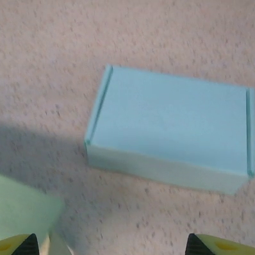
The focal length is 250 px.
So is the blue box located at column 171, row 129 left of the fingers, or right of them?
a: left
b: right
b

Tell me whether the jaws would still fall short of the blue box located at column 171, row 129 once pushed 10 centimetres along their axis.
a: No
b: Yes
b

